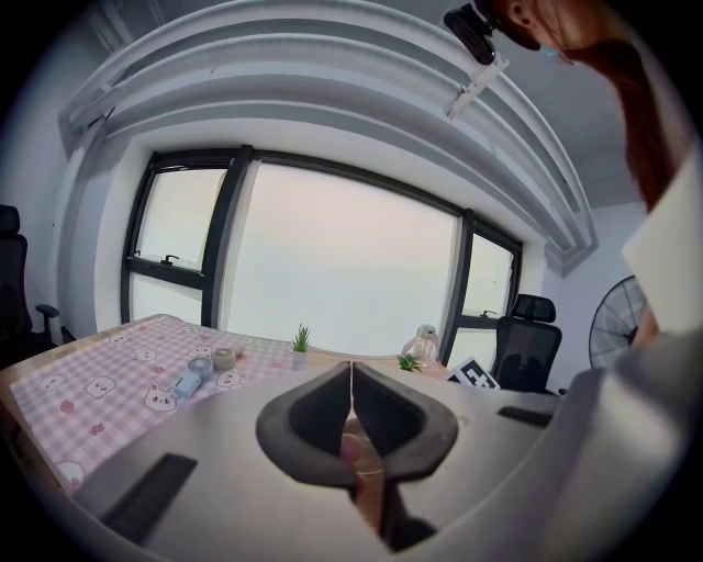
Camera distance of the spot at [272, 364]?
489 mm

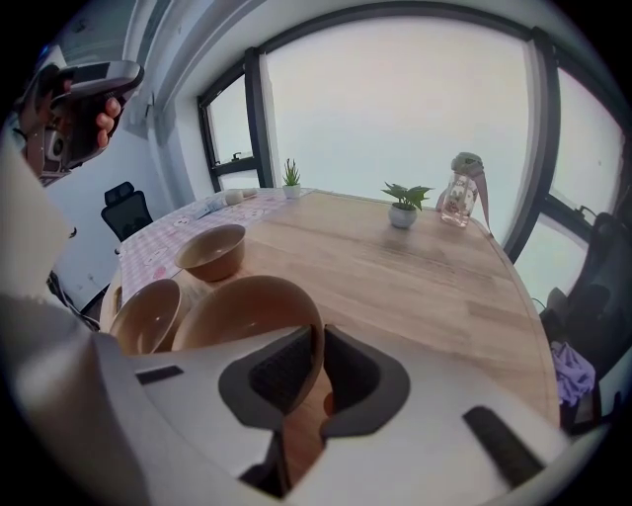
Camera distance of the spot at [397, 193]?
278 mm

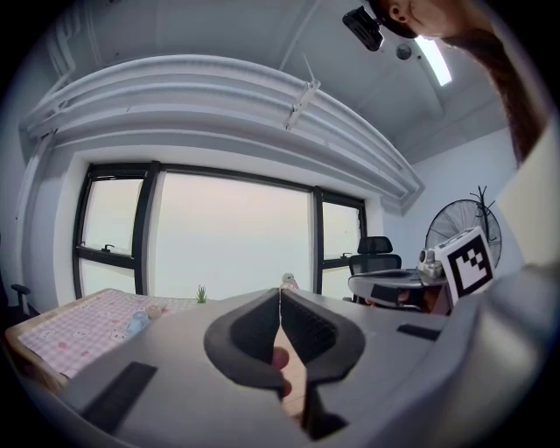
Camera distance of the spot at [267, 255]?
1253 mm

